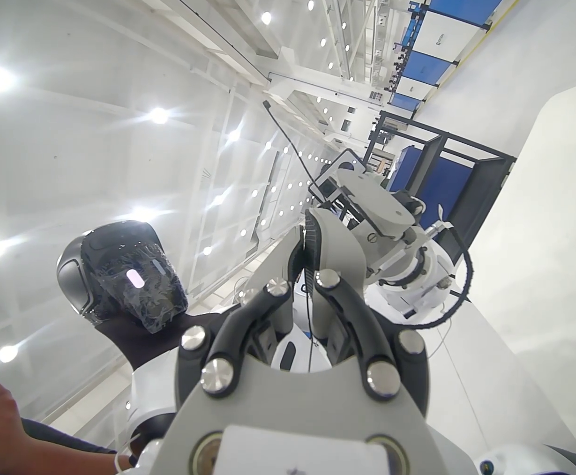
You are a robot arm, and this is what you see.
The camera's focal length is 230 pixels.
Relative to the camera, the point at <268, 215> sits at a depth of 705.1 cm.
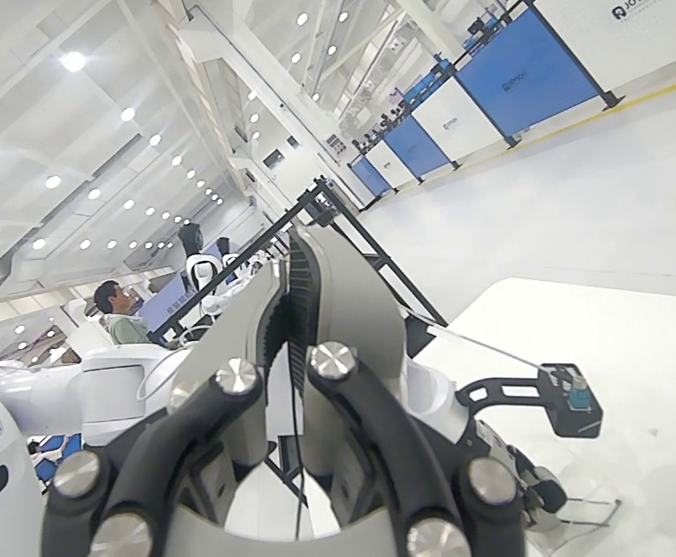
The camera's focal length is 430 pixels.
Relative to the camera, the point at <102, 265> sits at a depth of 647.1 cm.
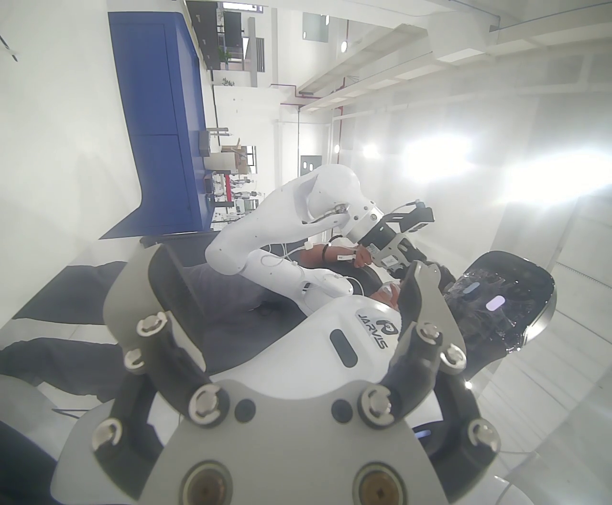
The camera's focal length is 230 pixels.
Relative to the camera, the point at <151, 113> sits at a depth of 62.9 cm.
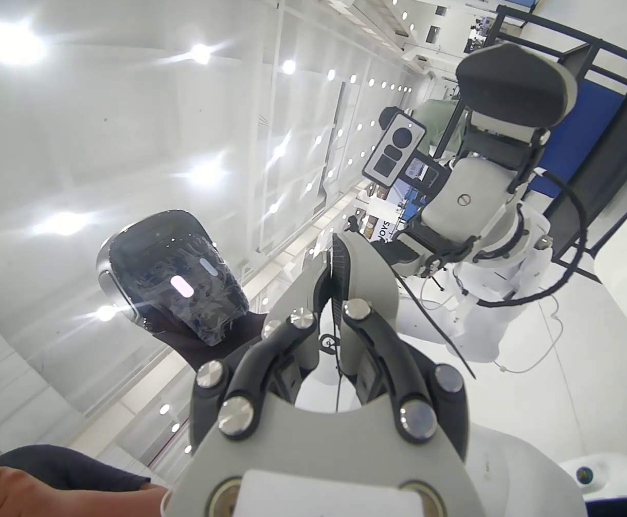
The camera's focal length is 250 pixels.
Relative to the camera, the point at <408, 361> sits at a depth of 7.0 cm.
